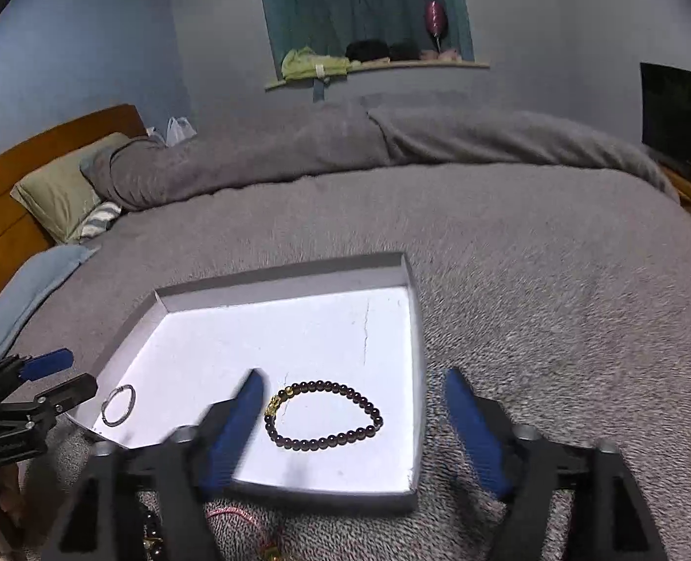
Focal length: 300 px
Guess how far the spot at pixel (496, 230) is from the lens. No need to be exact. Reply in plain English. About 33 cm from the camera.
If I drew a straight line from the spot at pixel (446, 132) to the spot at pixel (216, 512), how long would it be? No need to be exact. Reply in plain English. I get 70 cm.
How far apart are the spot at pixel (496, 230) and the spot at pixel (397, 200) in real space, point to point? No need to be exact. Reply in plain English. Straight line: 17 cm.
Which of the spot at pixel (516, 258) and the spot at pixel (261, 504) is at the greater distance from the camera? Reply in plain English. the spot at pixel (516, 258)
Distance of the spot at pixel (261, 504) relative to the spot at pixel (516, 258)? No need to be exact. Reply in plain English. Best guess: 31 cm.
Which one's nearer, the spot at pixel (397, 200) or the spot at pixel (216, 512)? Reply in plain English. The spot at pixel (216, 512) is nearer the lens.
